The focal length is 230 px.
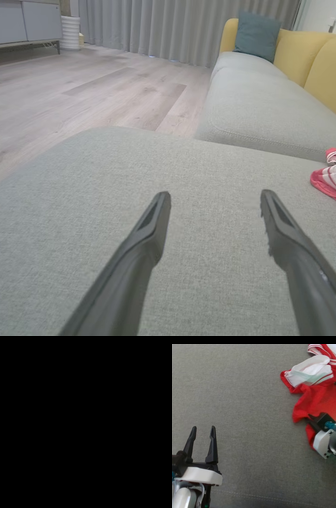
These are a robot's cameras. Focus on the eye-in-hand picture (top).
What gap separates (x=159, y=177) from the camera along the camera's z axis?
32.1 centimetres

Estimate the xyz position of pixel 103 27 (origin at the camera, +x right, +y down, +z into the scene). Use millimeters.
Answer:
(-911, -2022, 3562)

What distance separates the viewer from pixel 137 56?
3.40 metres

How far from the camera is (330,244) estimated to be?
0.22 m

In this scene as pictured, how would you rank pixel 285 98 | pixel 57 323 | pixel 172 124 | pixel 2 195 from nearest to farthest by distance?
1. pixel 57 323
2. pixel 2 195
3. pixel 285 98
4. pixel 172 124

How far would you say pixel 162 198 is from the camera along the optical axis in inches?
3.87

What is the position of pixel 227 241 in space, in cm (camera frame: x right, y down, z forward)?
(6.2, 7.7, 22.9)

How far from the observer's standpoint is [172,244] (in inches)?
8.90

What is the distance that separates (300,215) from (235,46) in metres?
2.61

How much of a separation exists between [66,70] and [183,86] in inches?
40.67

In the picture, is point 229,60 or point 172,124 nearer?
point 172,124

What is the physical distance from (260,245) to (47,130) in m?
1.24

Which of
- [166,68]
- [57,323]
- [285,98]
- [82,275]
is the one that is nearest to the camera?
[57,323]

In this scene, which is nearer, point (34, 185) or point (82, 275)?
point (82, 275)

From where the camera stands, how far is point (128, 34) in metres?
3.52

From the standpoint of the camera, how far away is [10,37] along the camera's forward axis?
2156 millimetres

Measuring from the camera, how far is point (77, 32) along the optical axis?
3.01 meters

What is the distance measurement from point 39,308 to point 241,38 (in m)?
2.77

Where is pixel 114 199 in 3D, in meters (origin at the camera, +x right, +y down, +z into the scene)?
(-0.061, 0.037, 0.283)

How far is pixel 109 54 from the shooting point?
3.24 m

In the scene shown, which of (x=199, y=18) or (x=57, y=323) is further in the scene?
(x=199, y=18)

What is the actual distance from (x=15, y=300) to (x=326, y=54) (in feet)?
5.23

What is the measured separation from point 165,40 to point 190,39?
36.7 cm
